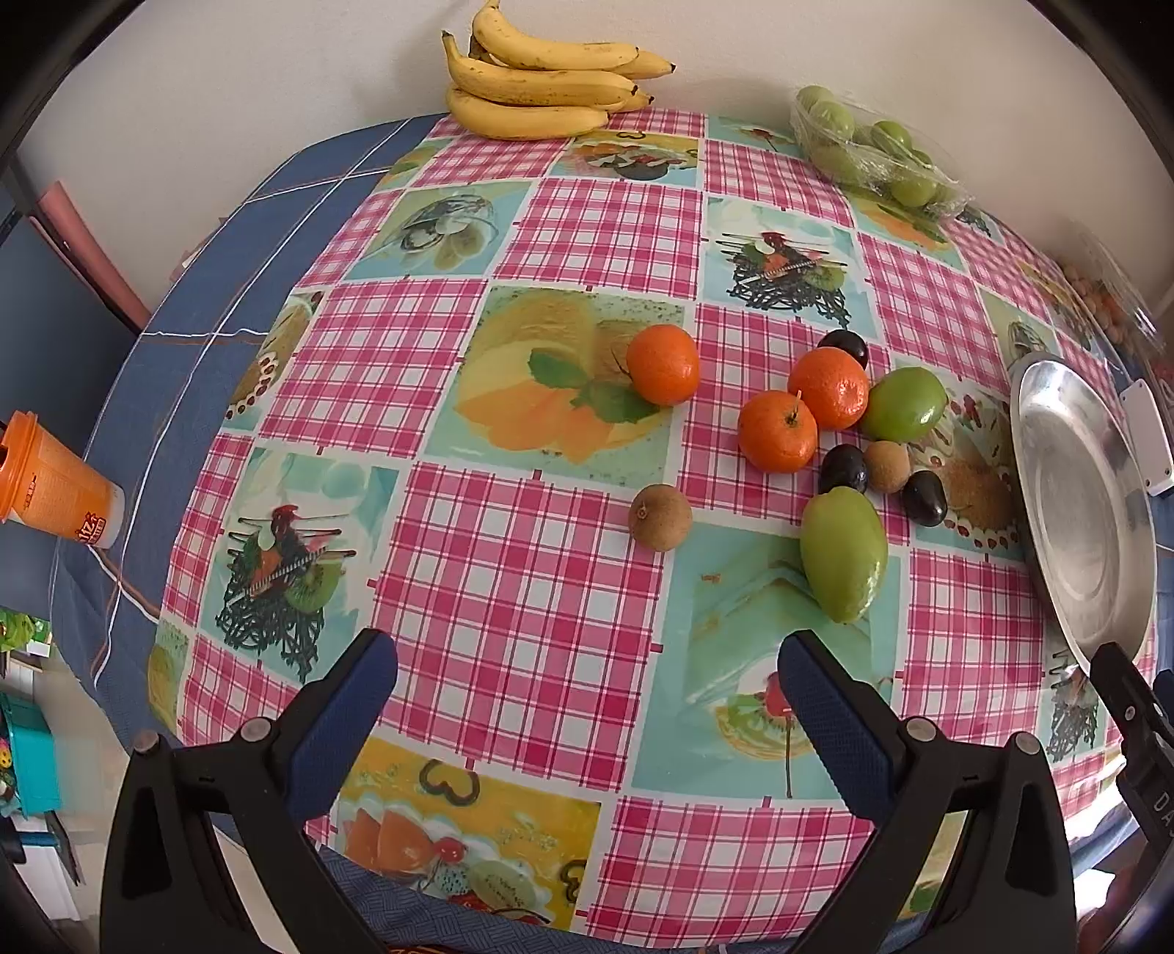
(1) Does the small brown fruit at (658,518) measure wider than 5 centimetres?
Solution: nope
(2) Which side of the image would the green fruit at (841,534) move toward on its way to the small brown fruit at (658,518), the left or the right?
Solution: left
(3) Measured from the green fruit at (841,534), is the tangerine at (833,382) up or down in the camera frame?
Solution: up
